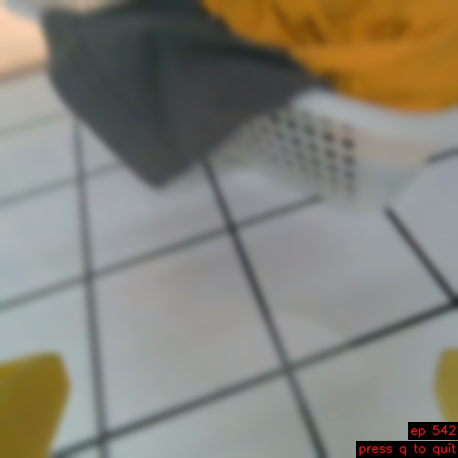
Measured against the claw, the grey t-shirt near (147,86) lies left.
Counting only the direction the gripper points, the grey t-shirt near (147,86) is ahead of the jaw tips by 111 millimetres.
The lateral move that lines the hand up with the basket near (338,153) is 46 millimetres right.
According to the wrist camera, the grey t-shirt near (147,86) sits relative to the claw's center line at 56 millimetres up.
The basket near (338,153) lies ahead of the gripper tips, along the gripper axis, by 120 millimetres.
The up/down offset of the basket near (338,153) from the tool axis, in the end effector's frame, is 24 millimetres up.
